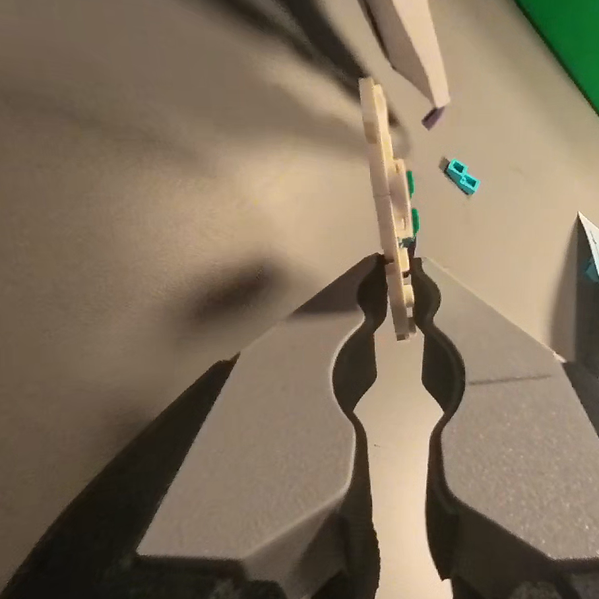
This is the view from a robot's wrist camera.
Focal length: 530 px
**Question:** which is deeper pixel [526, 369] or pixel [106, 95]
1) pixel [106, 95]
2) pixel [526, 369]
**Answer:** 1

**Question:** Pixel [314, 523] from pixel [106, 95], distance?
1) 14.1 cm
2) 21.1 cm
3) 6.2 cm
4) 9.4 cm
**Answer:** 1

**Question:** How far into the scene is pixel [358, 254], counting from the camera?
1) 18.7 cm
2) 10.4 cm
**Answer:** 1

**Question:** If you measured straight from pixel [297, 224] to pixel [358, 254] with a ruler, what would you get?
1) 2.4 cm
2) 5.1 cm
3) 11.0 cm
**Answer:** 1

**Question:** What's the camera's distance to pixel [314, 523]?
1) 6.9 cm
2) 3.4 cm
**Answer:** 1

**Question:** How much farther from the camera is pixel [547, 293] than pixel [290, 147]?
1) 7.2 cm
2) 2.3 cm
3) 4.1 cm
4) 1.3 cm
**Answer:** 3

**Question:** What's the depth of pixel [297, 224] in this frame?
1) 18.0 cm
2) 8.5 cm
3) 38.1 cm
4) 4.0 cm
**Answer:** 1

